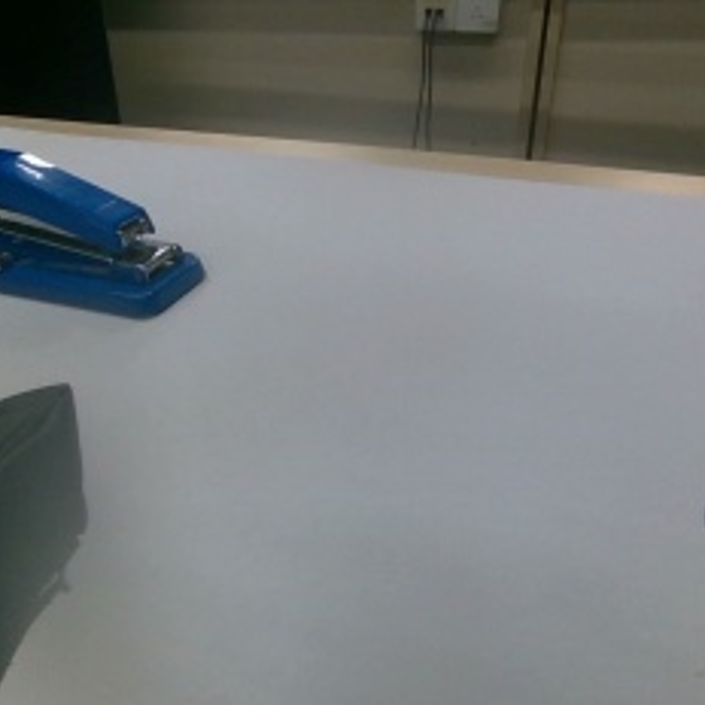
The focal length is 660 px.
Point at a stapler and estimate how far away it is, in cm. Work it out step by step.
Position in the image: (53, 244)
Endpoints: (54, 299), (77, 176)
Span in the image = √((77 − 54)² + (299 − 176)²) = 125 px
True span ≈ 5.7 cm
Depth = focal length × true span / span in the image = 660 × 5.7 / 125 = 30.1 cm
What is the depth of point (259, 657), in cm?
15.7
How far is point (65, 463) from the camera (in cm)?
8.3
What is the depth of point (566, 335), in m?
0.26
